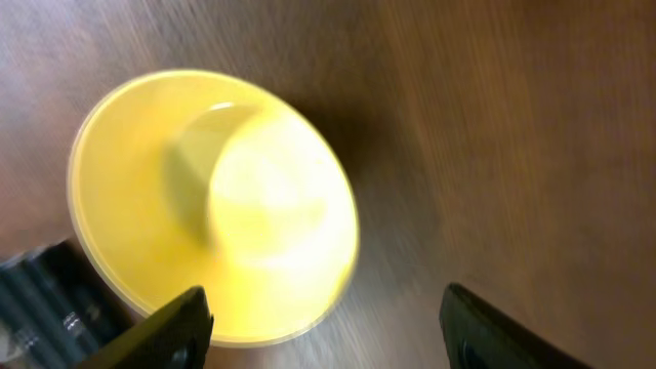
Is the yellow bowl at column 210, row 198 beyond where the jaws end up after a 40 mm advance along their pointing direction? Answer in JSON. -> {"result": true}
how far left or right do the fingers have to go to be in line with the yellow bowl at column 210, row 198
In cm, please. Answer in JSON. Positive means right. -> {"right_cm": -6.5}
